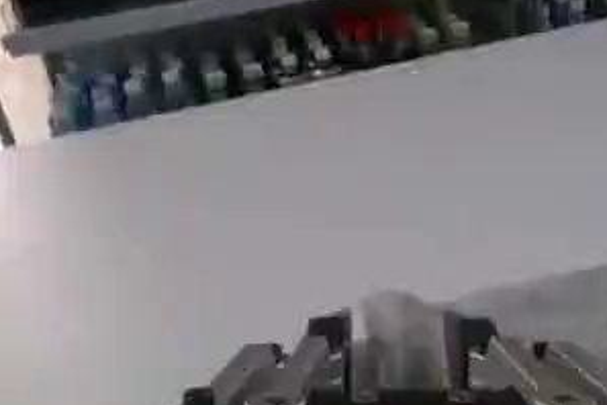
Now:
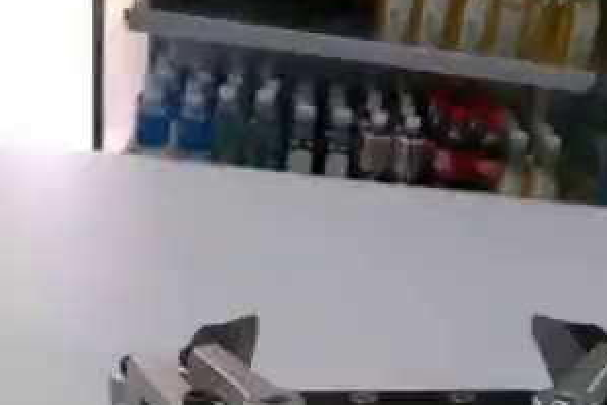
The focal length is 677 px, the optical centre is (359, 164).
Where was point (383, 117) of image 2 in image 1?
[292, 59]
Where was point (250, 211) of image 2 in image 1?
[140, 158]
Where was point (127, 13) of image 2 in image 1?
[5, 40]
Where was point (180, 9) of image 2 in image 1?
[56, 19]
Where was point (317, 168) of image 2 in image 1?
hidden
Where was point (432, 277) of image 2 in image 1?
[325, 155]
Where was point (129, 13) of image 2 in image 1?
[7, 39]
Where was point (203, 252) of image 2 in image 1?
[98, 206]
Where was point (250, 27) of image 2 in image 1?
[131, 14]
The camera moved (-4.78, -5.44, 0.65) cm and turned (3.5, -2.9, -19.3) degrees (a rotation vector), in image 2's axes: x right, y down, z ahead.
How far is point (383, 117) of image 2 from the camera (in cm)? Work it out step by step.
In image 1: (292, 59)
Lens distortion: small
With the camera's turn undone = (292, 59) rotated by (-3.5, 2.9, 19.3) degrees = (357, 90)
Disparity in y = 90 - 117 = -27 px
Pixels from centre = 90 - 164 = -74 px
Depth = (focal length · move down - pixels from centre · move ahead) / disparity = (677 · (-5.44) - (-74) · 0.65) / (-27) = (-3682.88 - (-48.1)) / (-27) = -3634.78 / (-27) = 134.6 cm
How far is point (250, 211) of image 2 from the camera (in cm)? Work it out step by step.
In image 1: (140, 158)
Lens distortion: small
With the camera's turn undone = (140, 158) rotated by (-3.5, 2.9, 19.3) degrees = (184, 133)
Disparity in y = 133 - 211 = -78 px
Pixels from centre = 133 - 164 = -31 px
Depth = (focal length · move down - pixels from centre · move ahead) / disparity = (677 · (-5.44) - (-31) · 0.65) / (-78) = (-3682.88 - (-20.15)) / (-78) = -3662.73 / (-78) = 47.0 cm
